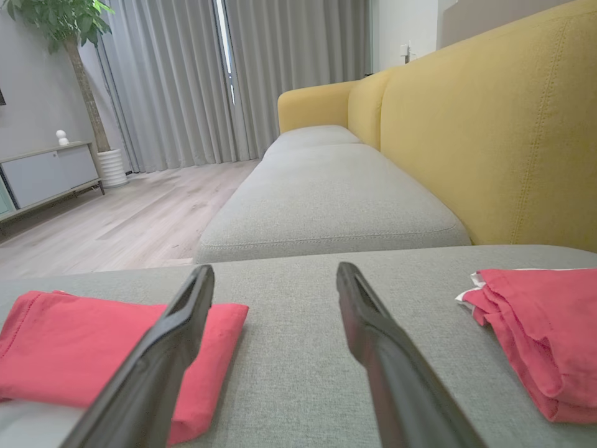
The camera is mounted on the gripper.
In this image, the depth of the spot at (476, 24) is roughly 1219 mm.
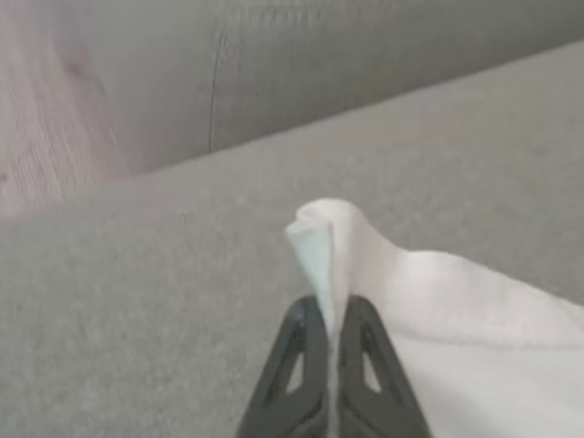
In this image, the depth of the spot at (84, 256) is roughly 193 mm.
